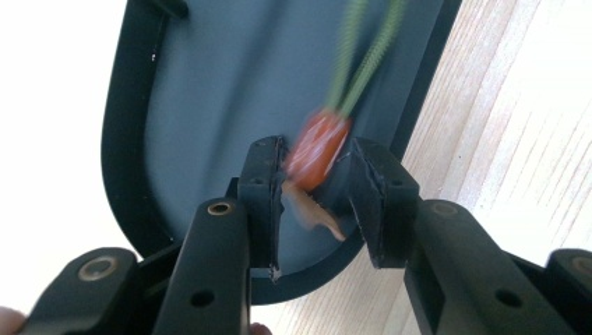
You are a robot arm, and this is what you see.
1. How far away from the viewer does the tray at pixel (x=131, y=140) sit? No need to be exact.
Around 18 centimetres.
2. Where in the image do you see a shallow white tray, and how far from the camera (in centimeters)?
I can't tell, because I don't see any shallow white tray.
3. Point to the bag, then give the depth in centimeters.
The camera can't see the bag from here.
